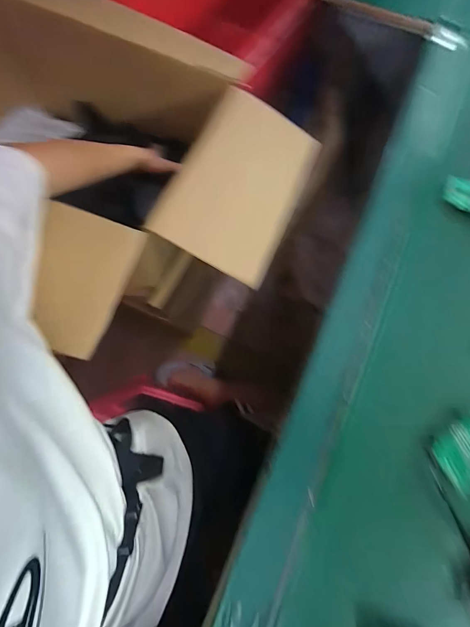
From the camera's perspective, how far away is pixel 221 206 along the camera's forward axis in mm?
461

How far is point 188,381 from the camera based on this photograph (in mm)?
944

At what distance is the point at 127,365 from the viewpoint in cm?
90.8

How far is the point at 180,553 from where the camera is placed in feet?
1.645

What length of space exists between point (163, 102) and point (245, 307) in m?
0.735

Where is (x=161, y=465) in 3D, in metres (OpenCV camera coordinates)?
(-0.111, 0.217, 0.472)

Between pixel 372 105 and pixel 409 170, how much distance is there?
0.748 meters

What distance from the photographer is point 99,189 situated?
2.022ft

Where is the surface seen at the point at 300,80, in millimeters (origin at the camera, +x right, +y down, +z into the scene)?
(227, -828, 931)

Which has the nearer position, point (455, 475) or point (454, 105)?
point (455, 475)

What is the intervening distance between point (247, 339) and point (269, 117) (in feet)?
2.290

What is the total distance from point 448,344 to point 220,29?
56.75 inches

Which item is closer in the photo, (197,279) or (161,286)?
(161,286)

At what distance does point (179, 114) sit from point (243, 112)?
18.4 cm

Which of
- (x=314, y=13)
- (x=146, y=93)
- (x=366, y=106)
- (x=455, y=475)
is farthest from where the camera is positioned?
(x=366, y=106)

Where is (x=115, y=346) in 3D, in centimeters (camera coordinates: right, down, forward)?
(-35.6, 8.4, 89.2)

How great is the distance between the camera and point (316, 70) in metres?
0.890

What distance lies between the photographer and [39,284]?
365 mm

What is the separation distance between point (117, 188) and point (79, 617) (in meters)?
0.648

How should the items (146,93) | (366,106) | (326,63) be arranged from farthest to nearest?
(366,106), (326,63), (146,93)

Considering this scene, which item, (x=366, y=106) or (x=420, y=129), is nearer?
(x=420, y=129)

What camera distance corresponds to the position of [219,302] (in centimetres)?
119.0

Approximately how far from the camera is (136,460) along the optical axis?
1.553ft
